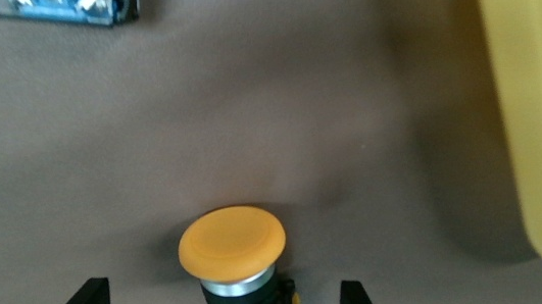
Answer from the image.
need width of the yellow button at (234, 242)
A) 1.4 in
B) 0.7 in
A
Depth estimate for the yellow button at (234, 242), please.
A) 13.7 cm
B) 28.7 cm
A
